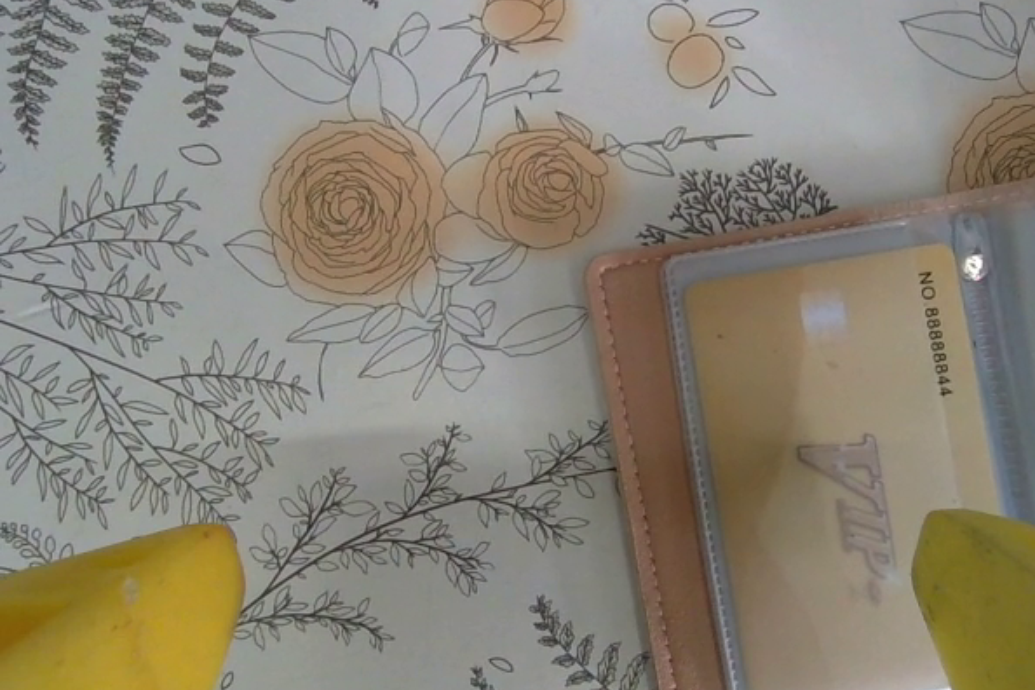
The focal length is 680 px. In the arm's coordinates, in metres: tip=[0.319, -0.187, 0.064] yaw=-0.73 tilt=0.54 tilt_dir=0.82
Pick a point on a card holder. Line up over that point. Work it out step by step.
Card holder: at (868, 370)
Where the gripper would land: (572, 486)
Gap right in the image ≈ 0.061 m
Gap up in the image ≈ 0.024 m
Image right, in the arm's axes = (cos(yaw), sin(yaw)) = (cos(-0.73), sin(-0.73)) = (0.745, -0.667)
Image up, in the arm's axes = (-sin(yaw), cos(yaw)) = (0.667, 0.745)
Move = gap right * image right + gap up * image up = 0.061 * (0.745, -0.667) + 0.024 * (0.667, 0.745) = (0.061, -0.023) m
Goal = tip + move = (0.319, -0.187) + (0.061, -0.023) = (0.380, -0.210) m
Distance to move = sqrt(0.061^2 + (-0.023)^2) = 0.065 m
Lined up already (within 0.02 m)? 0.065 >= 0.02, so no
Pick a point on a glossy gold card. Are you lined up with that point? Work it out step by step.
Glossy gold card: at (842, 406)
Where the gripper would land: (572, 486)
Gap right in the image ≈ 0.055 m
Gap up in the image ≈ 0.017 m
Image right, in the arm's axes = (cos(yaw), sin(yaw)) = (cos(-0.73), sin(-0.73)) = (0.745, -0.667)
Image up, in the arm's axes = (-sin(yaw), cos(yaw)) = (0.667, 0.745)
Move = gap right * image right + gap up * image up = 0.055 * (0.745, -0.667) + 0.017 * (0.667, 0.745) = (0.052, -0.024) m
Goal = tip + move = (0.319, -0.187) + (0.052, -0.024) = (0.371, -0.211) m
Distance to move = sqrt(0.052^2 + (-0.024)^2) = 0.057 m
Lined up (within 0.02 m)? 0.057 >= 0.02, so no
